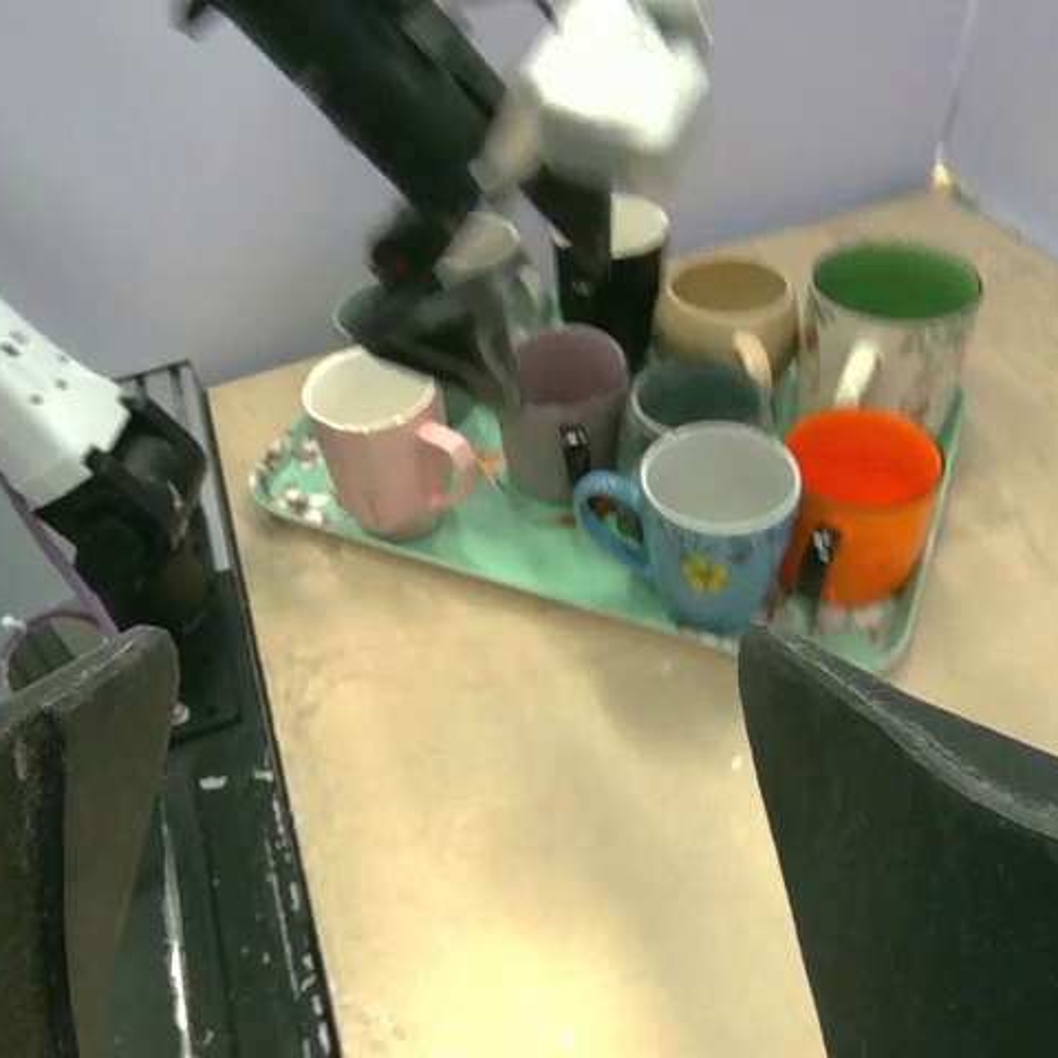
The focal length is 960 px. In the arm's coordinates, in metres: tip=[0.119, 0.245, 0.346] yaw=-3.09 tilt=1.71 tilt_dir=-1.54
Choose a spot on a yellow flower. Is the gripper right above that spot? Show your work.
Yellow flower: pixel (706, 574)
Where the gripper would land: below the image
Error right in the image ~ 0.100 m
Error up in the image ~ 0.253 m
Image right, in the arm's axes = (cos(yaw), sin(yaw)) = (cos(-3.09), sin(-3.09)) = (-0.999, -0.052)
Image up, in the arm's axes = (-sin(yaw), cos(yaw)) = (0.052, -0.999)
Move = error right * image right + error up * image up = 0.100 * (-0.999, -0.052) + 0.253 * (0.052, -0.999) = (-0.087, -0.258) m
Target = tip + move = (0.119, 0.245) + (-0.087, -0.258) = (0.032, -0.013) m
Distance to move = sqrt((-0.087)**2 + (-0.258)**2) = 0.272 m
Lined up (within 0.02 m)? 0.272 >= 0.02, so no
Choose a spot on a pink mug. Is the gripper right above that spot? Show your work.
Pink mug: pixel (400, 461)
Where the gripper would land: below the image
Error right in the image ~ -0.063 m
Error up in the image ~ 0.351 m
Image right, in the arm's axes = (cos(yaw), sin(yaw)) = (cos(-3.09), sin(-3.09)) = (-0.999, -0.052)
Image up, in the arm's axes = (-sin(yaw), cos(yaw)) = (0.052, -0.999)
Move = error right * image right + error up * image up = -0.063 * (-0.999, -0.052) + 0.351 * (0.052, -0.999) = (0.081, -0.347) m
Target = tip + move = (0.119, 0.245) + (0.081, -0.347) = (0.200, -0.102) m
Distance to move = sqrt(0.081**2 + (-0.347)**2) = 0.356 m
Lined up (within 0.02 m)? 0.356 >= 0.02, so no
